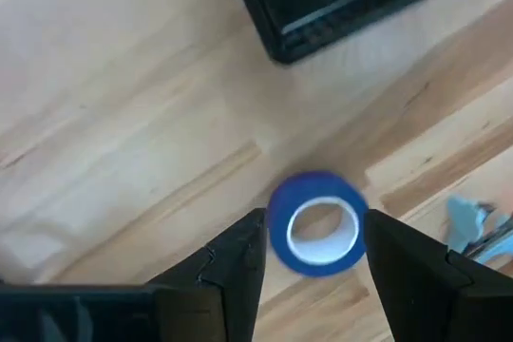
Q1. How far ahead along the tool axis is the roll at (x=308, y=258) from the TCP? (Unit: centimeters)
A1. around 5.7 centimetres

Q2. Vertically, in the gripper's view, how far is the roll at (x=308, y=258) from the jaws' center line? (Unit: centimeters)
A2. down: 5.3 centimetres

